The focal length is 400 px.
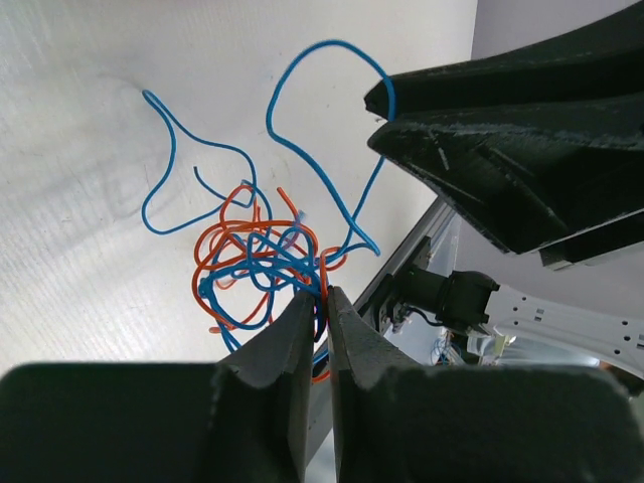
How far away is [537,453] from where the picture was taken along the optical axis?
29mm

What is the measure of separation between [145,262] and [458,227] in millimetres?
774

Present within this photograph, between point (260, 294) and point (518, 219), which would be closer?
point (518, 219)

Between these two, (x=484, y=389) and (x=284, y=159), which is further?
(x=284, y=159)

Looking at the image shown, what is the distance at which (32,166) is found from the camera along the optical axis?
0.166 m

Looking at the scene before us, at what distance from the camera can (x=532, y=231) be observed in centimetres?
15.6

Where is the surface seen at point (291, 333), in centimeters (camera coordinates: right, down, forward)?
(-0.8, 2.1, 9.6)

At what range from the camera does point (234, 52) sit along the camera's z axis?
0.238m

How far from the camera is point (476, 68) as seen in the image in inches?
5.12

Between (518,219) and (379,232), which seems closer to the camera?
(518,219)

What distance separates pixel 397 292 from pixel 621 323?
0.279 m

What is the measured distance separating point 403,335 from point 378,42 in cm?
51.7

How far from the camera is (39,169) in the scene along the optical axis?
0.552 feet

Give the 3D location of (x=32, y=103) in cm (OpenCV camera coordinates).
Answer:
(-11.9, -5.9, 15.9)

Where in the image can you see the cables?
(253,257)

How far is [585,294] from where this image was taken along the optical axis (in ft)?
2.726

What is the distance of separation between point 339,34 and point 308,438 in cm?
45.0

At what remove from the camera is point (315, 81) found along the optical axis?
312mm
